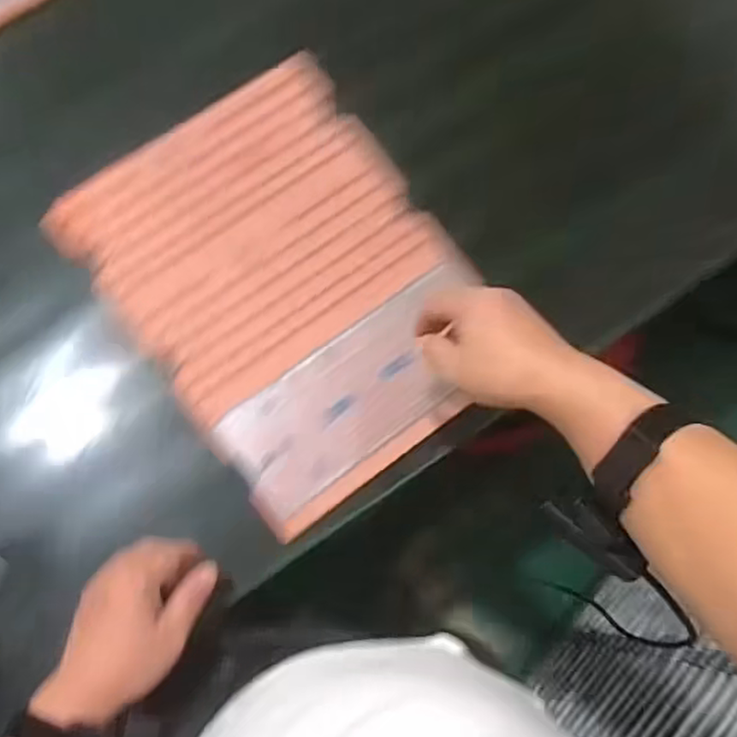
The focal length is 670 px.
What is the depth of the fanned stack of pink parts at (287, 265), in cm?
62.1
